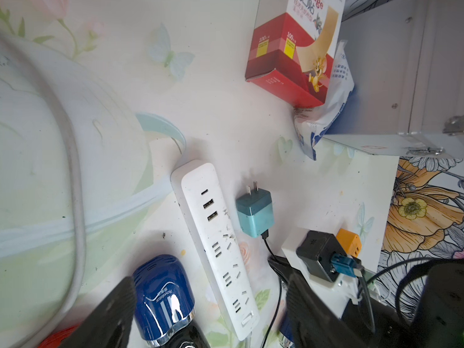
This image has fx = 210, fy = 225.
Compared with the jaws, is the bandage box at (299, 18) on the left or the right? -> Right!
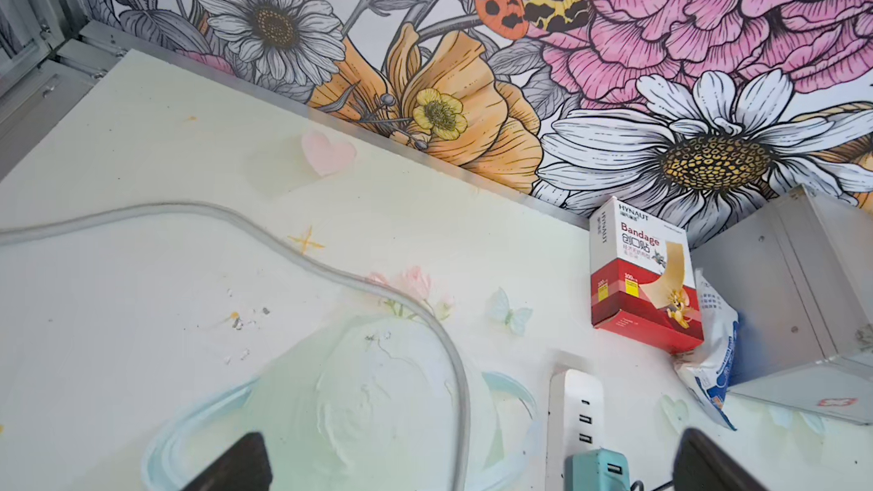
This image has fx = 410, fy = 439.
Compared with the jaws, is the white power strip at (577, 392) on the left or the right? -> Right!
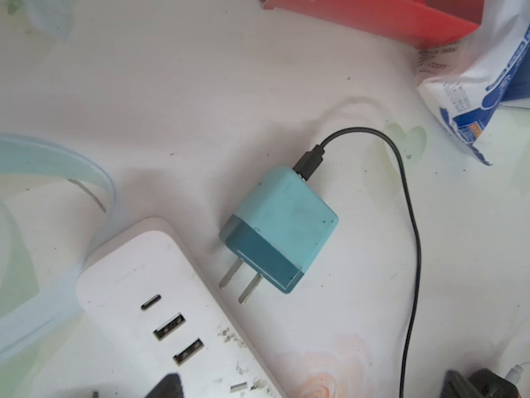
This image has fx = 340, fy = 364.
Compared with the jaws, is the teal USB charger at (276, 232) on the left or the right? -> Left!
